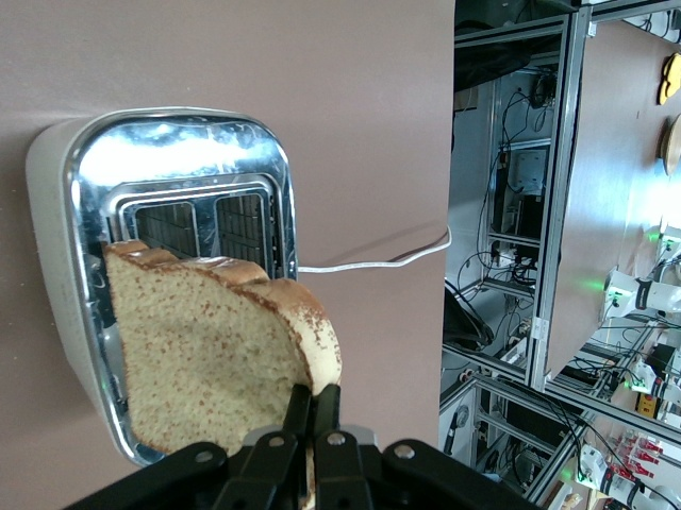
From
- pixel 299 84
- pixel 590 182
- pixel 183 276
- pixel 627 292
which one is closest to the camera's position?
pixel 183 276

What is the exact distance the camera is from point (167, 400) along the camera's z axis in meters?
0.20

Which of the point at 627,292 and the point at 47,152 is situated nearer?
the point at 47,152

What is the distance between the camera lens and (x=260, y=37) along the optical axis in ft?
1.52

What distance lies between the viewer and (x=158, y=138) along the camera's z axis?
0.24 m

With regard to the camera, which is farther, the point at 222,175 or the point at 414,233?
the point at 414,233

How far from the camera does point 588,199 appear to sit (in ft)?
4.61

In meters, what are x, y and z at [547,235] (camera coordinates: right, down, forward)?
(0.659, -0.069, 1.321)

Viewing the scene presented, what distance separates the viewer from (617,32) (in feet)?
4.23

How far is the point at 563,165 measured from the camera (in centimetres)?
124.5

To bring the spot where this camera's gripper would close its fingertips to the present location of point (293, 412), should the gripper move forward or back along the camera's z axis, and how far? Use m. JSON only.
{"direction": "back", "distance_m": 0.028}

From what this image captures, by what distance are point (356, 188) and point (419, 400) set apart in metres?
0.49

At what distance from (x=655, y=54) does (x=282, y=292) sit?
210.0 centimetres

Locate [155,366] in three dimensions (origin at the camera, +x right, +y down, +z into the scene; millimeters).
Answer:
(-91, 53, 198)

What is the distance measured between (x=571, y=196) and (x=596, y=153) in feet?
0.71

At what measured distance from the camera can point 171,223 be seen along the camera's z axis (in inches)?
11.11

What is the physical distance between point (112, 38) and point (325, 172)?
0.931 feet

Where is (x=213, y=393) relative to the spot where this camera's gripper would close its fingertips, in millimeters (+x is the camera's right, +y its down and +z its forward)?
(-45, -1, 12)

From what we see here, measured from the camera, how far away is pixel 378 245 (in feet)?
2.21

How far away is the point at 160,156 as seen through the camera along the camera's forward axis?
24.3 cm

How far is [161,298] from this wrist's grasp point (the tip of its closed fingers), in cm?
8.5

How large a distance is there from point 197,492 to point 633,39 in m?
1.85

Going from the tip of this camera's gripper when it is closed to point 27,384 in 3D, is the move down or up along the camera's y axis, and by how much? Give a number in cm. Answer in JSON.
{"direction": "down", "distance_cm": 5.7}

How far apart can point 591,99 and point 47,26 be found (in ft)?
4.53

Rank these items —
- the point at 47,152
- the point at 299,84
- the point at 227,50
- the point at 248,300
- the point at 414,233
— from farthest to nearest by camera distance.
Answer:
the point at 414,233 → the point at 299,84 → the point at 227,50 → the point at 47,152 → the point at 248,300

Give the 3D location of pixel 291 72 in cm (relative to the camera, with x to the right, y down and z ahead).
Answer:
(-6.4, -22.5, 50.1)

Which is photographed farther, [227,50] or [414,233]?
[414,233]
